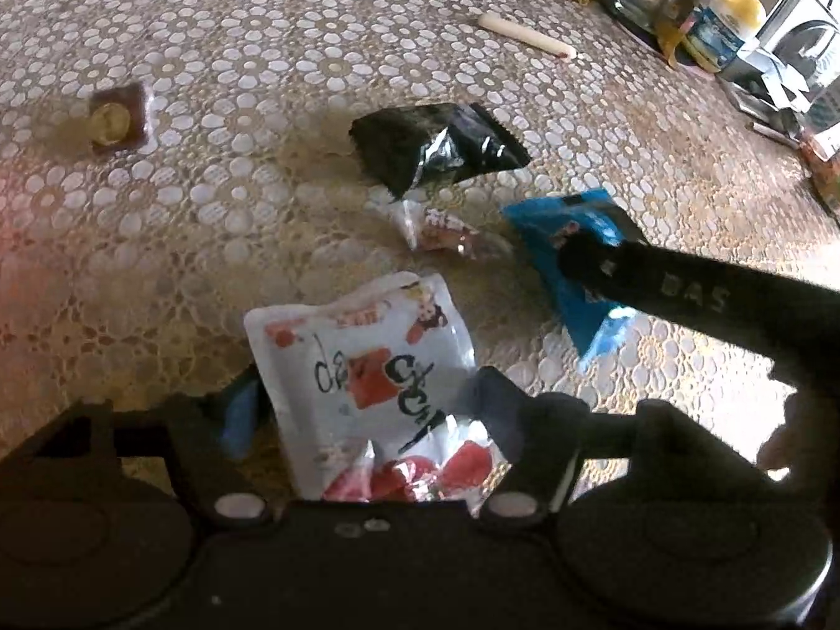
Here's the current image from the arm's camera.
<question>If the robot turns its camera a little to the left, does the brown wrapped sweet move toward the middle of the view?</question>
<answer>yes</answer>
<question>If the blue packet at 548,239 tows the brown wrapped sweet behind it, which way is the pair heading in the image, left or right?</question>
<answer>right</answer>
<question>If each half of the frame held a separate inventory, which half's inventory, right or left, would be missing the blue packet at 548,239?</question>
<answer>left</answer>
